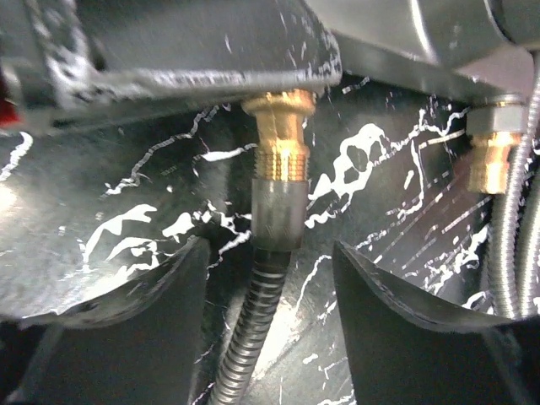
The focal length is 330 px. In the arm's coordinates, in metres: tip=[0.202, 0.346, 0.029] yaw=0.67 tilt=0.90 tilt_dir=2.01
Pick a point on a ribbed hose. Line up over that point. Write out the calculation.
Ribbed hose: pixel (271, 265)
Where the gripper would land: (269, 249)
Offset right in the picture ≈ -0.006 m
Offset up in the picture ≈ -0.003 m
Picture right, in the arm's axes = (cos(yaw), sin(yaw)) = (cos(0.67), sin(0.67)) = (0.784, 0.621)
Picture up, in the arm's axes = (-sin(yaw), cos(yaw)) = (-0.621, 0.784)
Move = offset right × picture right + offset up × picture up = -0.006 × (0.784, 0.621) + (-0.003) × (-0.621, 0.784) = (-0.003, -0.006) m
New position = tip + move = (0.202, 0.346) + (-0.003, -0.006) = (0.199, 0.340) m
Distance to move = √((-0.003)² + (-0.006)²) = 0.007 m
Lined up before the move (within 0.02 m)? 0.007 < 0.02, so yes
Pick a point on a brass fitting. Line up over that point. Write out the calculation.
Brass fitting: pixel (280, 113)
Where the gripper would land: (269, 249)
Offset right in the picture ≈ -0.007 m, after correcting for the viewing angle (in raw pixels, the point is right of the landing spot)
Offset up in the picture ≈ 0.049 m
Picture right, in the arm's axes = (cos(yaw), sin(yaw)) = (cos(0.67), sin(0.67)) = (0.784, 0.621)
Picture up, in the arm's axes = (-sin(yaw), cos(yaw)) = (-0.621, 0.784)
Move = offset right × picture right + offset up × picture up = -0.007 × (0.784, 0.621) + 0.049 × (-0.621, 0.784) = (-0.036, 0.034) m
New position = tip + move = (0.202, 0.346) + (-0.036, 0.034) = (0.166, 0.380) m
Distance to move = √((-0.036)² + 0.034²) = 0.050 m
Lined up before the move (within 0.02 m)? 0.050 ≥ 0.02, so no
